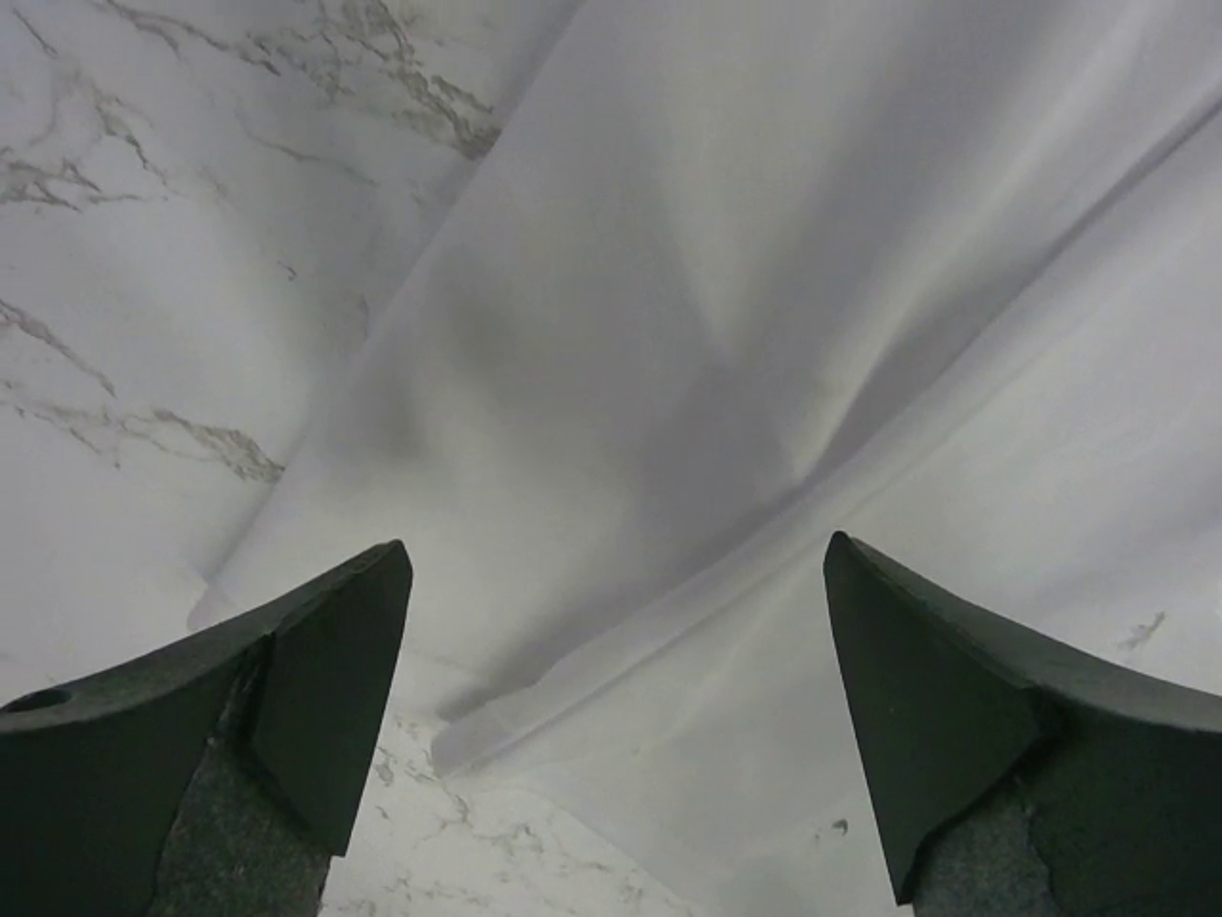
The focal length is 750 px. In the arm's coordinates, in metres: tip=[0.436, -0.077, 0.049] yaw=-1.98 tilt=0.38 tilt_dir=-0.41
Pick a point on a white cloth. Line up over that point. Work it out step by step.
White cloth: at (787, 272)
Where the gripper would land: (615, 467)
Error right in the image ≈ 0.036 m
Error up in the image ≈ 0.047 m
Image right, in the arm's axes = (cos(yaw), sin(yaw)) = (cos(-1.98), sin(-1.98)) = (-0.398, -0.917)
Image up, in the arm's axes = (-sin(yaw), cos(yaw)) = (0.917, -0.398)
Move = error right × image right + error up × image up = 0.036 × (-0.398, -0.917) + 0.047 × (0.917, -0.398) = (0.029, -0.052) m
Goal = tip + move = (0.436, -0.077) + (0.029, -0.052) = (0.465, -0.129) m
Length of the move = √(0.029² + (-0.052)²) = 0.060 m
Lined up before moving (within 0.02 m)? 0.060 ≥ 0.02, so no
